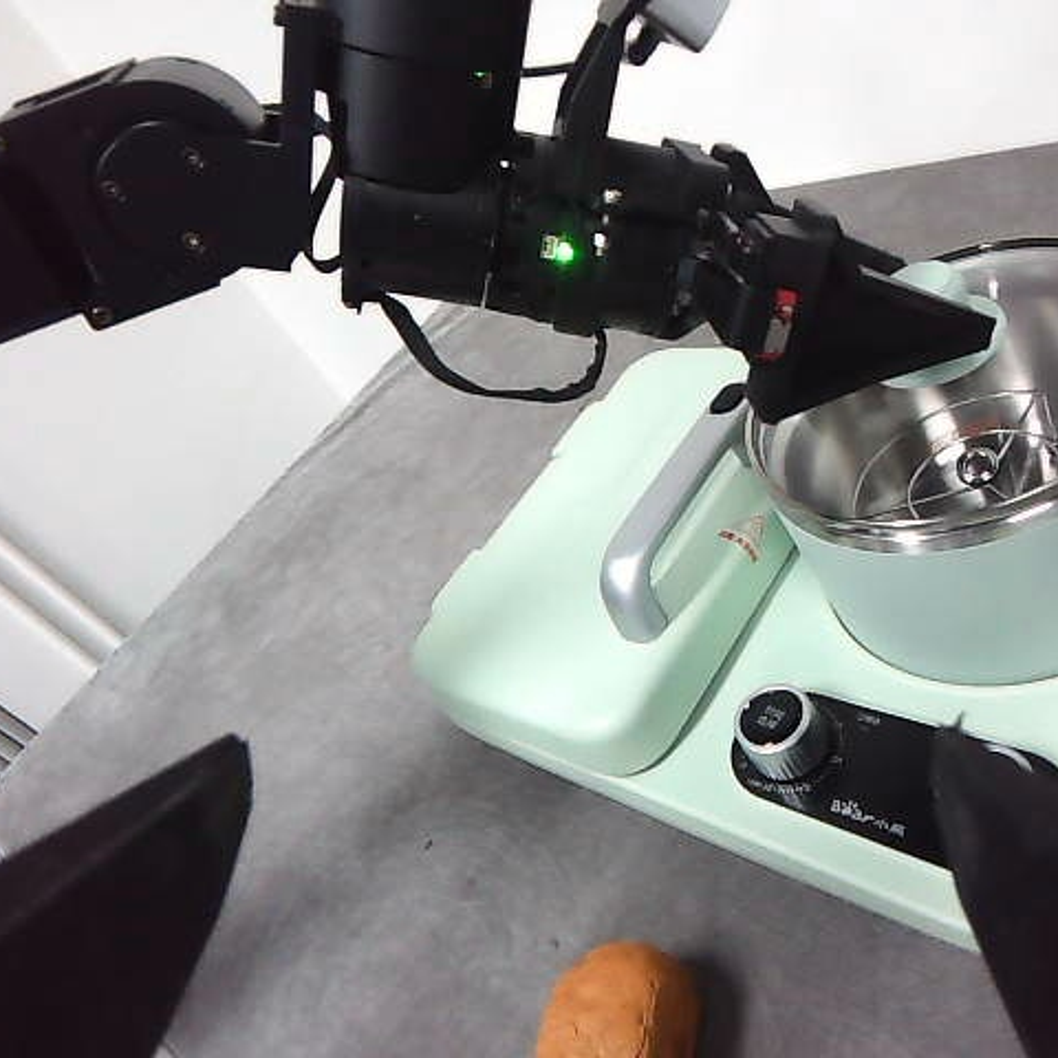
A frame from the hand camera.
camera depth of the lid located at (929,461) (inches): 16
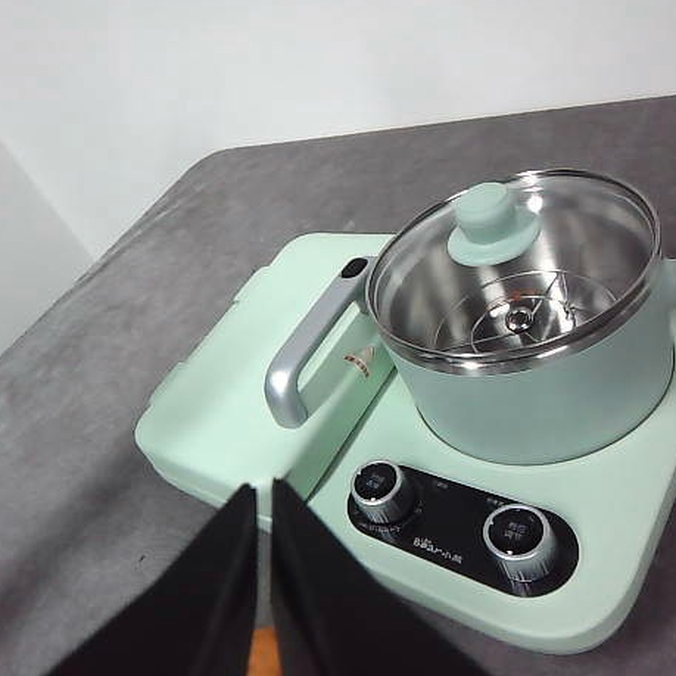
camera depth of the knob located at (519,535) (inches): 13
